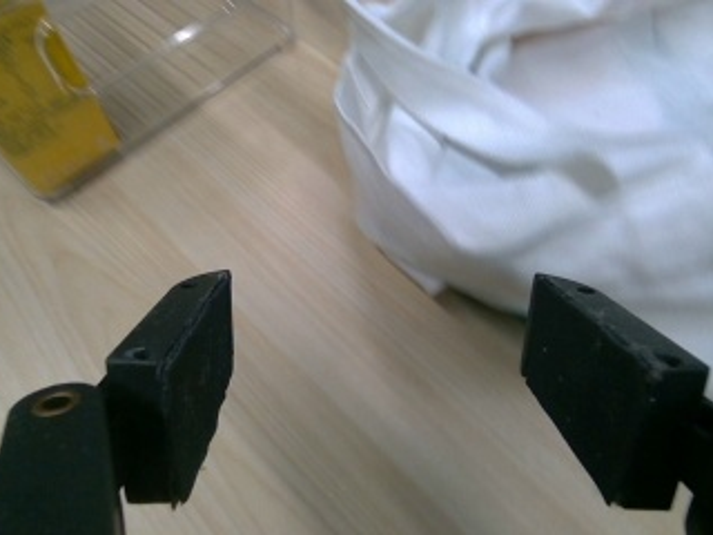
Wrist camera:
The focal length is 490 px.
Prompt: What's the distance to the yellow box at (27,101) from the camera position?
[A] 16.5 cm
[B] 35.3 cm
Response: [A]

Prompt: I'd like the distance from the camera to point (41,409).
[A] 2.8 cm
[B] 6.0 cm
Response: [B]

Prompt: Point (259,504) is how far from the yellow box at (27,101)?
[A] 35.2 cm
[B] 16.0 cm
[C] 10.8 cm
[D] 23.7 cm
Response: [B]

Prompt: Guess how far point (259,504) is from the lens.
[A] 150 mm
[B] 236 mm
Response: [A]

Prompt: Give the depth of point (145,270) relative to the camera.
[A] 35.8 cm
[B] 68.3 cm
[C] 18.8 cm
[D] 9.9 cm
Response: [C]

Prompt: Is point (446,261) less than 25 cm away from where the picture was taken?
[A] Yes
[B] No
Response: [A]

